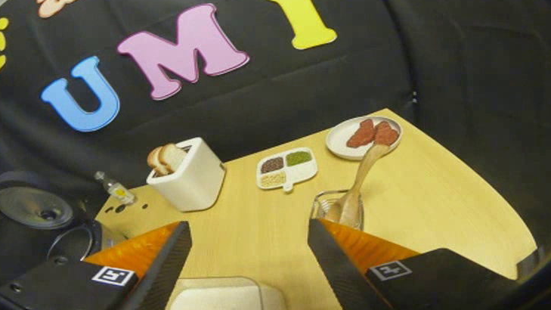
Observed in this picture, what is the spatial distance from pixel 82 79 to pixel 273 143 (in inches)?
30.22

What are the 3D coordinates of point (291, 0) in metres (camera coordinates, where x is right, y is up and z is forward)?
(0.070, 0.518, 0.525)

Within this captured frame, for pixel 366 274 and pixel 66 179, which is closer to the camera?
pixel 366 274

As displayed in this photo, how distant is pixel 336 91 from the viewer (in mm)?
743

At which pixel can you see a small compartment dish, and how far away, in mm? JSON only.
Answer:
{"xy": [286, 168], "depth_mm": 591}

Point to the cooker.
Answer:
(33,205)

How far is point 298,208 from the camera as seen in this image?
0.47m

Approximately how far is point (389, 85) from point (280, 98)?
43.8cm

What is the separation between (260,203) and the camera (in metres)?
0.53

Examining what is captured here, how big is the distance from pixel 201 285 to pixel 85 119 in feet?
2.57

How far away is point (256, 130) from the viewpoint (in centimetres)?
79.1

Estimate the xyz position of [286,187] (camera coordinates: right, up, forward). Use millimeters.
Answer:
(27, -87, 531)

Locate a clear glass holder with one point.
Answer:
[323,205]

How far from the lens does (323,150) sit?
2.005 ft

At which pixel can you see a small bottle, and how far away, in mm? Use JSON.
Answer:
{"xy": [112, 187], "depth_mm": 679}

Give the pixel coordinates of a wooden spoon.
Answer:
(367, 160)

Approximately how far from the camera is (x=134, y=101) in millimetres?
642

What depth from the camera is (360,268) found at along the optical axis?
85 mm

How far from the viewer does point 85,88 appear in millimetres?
557

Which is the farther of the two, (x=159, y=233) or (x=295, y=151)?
(x=295, y=151)

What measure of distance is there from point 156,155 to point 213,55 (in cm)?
37.0

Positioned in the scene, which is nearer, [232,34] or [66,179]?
[232,34]
